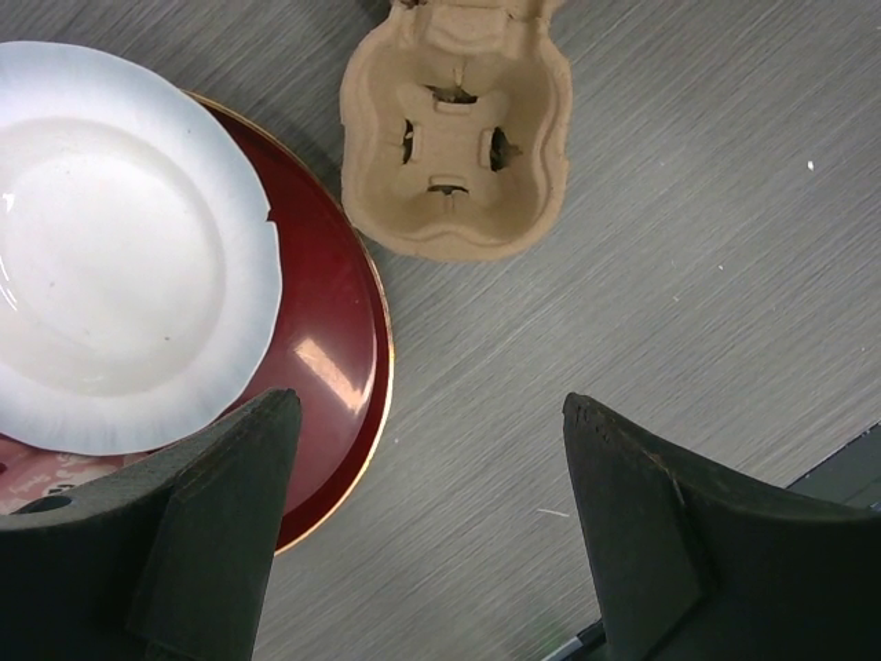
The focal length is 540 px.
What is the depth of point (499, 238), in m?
0.26
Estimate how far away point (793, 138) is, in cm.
32.8
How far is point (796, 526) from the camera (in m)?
0.05
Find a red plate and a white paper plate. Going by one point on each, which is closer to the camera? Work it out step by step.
Red plate: at (332, 354), depth ≈ 33.5 cm
White paper plate: at (142, 267), depth ≈ 30.3 cm
Compare the depths: 30.3 < 33.5
Answer: white paper plate
